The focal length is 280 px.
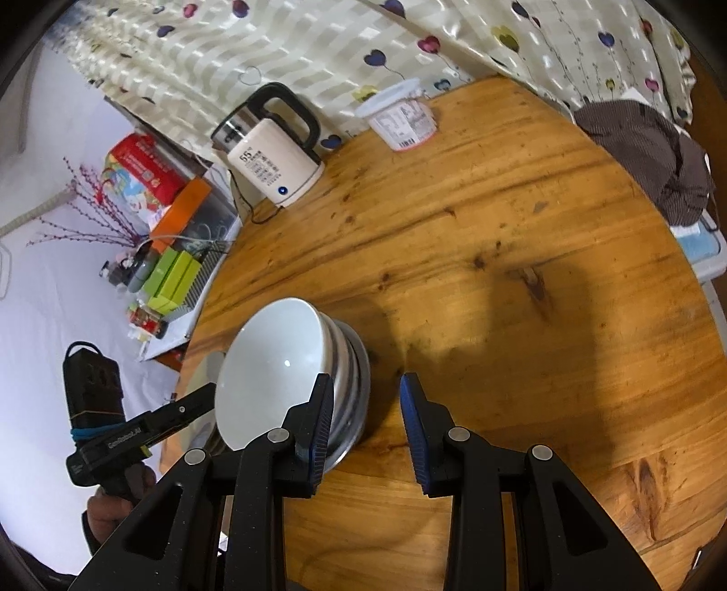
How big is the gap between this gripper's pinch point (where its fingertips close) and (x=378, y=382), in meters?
0.08

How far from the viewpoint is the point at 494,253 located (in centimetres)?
20.1

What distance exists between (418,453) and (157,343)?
1083mm

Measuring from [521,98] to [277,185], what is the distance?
1.586 ft

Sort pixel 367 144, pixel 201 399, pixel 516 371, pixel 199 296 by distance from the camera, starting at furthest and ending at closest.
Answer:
pixel 199 296, pixel 367 144, pixel 201 399, pixel 516 371

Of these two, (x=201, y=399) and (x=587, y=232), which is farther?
(x=201, y=399)

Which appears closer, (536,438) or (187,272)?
(536,438)

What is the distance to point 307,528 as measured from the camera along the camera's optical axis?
0.17 metres

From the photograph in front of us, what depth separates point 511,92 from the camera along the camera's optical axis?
309mm

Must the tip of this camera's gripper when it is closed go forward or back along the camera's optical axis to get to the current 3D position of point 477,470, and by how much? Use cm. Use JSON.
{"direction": "back", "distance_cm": 6.9}

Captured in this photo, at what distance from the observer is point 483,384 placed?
0.16 metres

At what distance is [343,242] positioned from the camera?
1.121 feet

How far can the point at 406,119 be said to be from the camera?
328 mm

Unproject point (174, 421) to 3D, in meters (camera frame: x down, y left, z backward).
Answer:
(0.090, 0.150, -0.171)

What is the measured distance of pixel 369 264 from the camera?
0.944 feet

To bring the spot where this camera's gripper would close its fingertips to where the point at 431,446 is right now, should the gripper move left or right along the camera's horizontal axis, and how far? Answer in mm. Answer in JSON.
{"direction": "right", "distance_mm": 19}

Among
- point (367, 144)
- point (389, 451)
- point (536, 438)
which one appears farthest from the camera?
point (367, 144)

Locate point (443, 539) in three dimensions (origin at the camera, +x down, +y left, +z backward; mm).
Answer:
(137, -47, -118)

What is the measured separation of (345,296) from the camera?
0.28m

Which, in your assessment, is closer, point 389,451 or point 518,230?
point 389,451

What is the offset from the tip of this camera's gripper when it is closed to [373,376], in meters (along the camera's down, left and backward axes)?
(0.016, -0.007, -0.085)

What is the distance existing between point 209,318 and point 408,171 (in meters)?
0.47

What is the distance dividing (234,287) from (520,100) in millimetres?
609

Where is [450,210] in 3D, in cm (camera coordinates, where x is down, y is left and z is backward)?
(-9.7, -8.6, -25.6)

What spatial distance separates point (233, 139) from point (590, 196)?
580mm

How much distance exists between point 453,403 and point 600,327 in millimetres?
108

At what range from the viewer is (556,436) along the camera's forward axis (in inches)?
4.54
